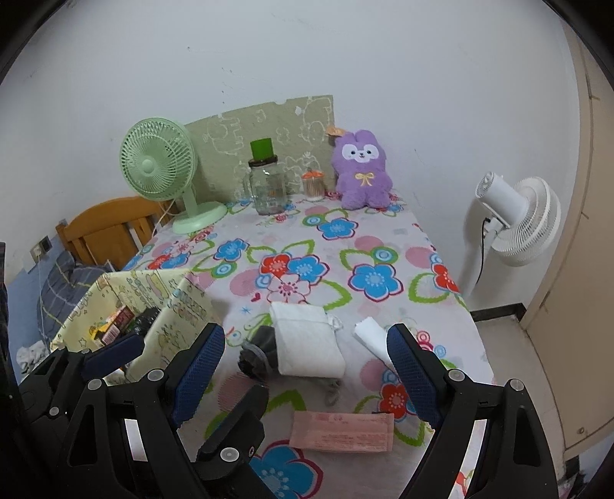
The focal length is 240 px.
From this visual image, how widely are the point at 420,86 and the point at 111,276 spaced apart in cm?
81.6

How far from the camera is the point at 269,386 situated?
0.23m

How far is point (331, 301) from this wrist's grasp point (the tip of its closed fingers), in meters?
0.19

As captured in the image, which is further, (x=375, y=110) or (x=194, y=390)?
(x=375, y=110)

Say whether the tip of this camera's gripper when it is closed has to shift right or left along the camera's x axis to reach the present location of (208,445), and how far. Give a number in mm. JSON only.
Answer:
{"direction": "left", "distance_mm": 38}

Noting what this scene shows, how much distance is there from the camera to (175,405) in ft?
0.20

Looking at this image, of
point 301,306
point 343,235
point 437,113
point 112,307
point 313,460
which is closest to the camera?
point 313,460

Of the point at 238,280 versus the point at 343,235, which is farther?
the point at 343,235

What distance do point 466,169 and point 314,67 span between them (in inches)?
21.21

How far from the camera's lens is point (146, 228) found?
2.480 feet

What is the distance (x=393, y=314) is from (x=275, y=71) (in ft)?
2.09

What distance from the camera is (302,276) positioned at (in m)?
0.37

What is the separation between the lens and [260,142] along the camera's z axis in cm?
48.8

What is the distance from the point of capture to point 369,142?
0.53 meters

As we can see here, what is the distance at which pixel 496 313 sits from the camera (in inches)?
37.49

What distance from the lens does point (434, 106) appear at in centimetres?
48.4

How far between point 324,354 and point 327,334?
0.089 ft

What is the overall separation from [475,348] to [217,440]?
10.99 inches

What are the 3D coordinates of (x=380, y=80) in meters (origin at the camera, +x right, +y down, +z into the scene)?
(0.200, -0.488, 0.467)

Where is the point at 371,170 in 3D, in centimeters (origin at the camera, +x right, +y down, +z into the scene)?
(15.6, -21.7, 50.9)

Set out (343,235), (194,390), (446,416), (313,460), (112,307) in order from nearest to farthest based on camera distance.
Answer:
1. (446,416)
2. (194,390)
3. (313,460)
4. (112,307)
5. (343,235)

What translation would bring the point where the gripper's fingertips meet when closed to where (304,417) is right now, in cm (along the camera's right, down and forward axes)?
(-0.2, 10.8, 5.9)

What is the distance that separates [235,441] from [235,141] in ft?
2.30

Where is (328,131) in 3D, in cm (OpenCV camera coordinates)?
(6.3, -35.1, 55.9)

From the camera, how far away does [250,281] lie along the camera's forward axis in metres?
0.37

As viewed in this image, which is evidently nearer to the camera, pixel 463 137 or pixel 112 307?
pixel 112 307

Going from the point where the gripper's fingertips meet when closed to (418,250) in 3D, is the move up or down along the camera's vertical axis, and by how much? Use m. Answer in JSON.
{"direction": "up", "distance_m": 0.058}
